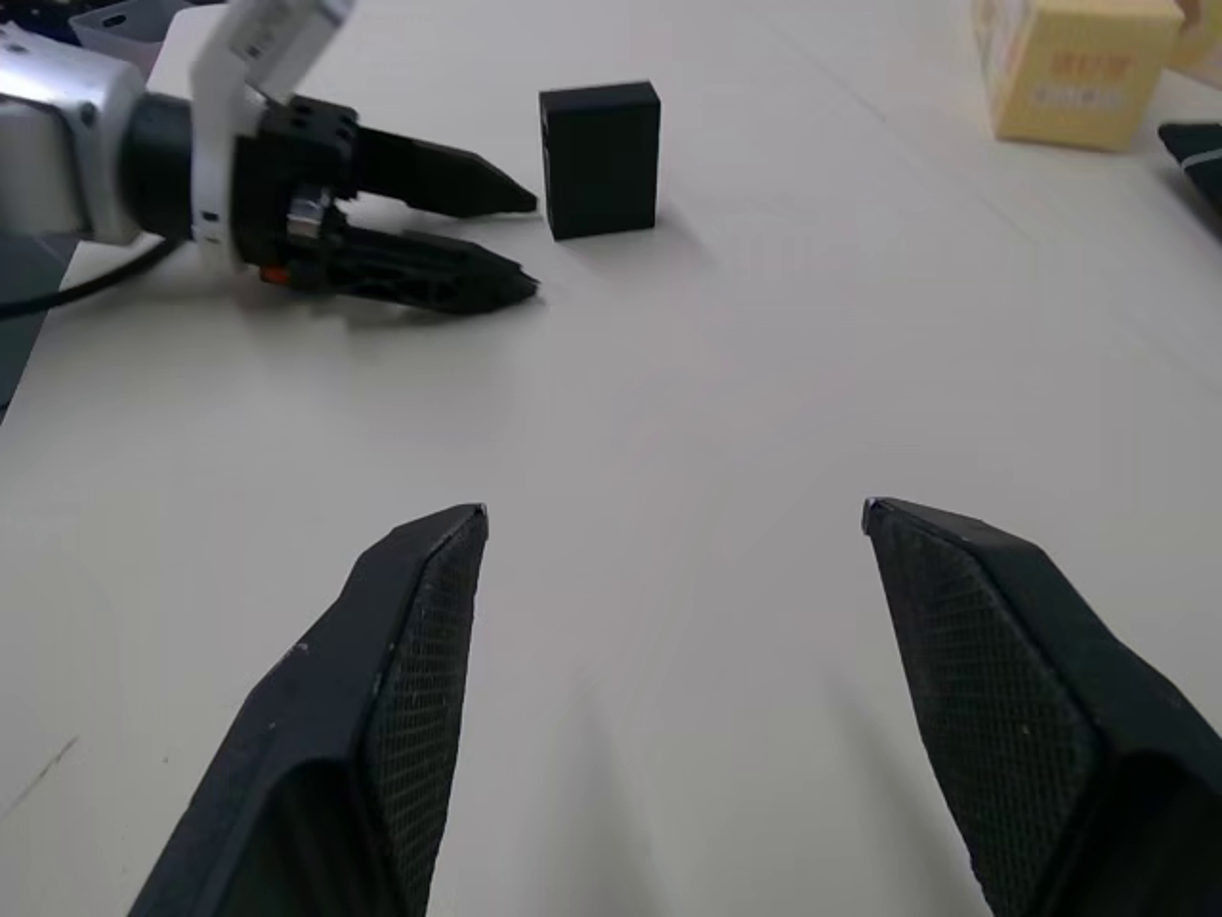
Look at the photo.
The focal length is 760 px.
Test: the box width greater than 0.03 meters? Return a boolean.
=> true
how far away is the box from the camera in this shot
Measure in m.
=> ~0.307 meters
